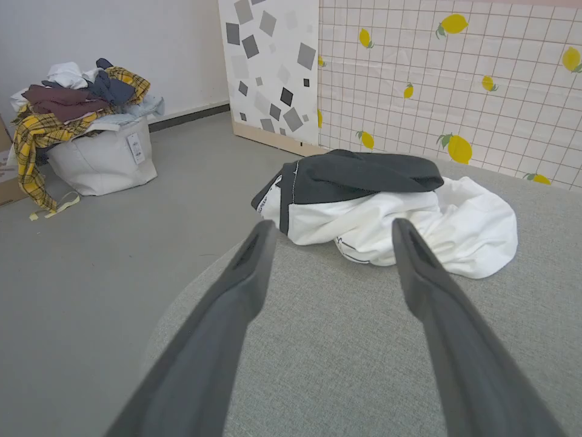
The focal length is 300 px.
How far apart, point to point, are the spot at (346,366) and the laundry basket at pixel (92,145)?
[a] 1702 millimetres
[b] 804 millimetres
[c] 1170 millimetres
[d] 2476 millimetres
c

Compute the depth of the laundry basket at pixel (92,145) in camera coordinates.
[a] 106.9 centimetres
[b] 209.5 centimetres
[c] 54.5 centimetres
a

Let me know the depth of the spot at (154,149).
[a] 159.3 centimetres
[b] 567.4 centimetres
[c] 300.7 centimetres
a

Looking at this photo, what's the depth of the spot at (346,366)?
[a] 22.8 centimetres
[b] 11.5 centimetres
a

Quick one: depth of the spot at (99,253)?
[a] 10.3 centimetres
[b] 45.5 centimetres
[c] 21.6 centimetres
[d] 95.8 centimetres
d

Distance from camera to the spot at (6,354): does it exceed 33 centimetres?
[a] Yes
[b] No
a

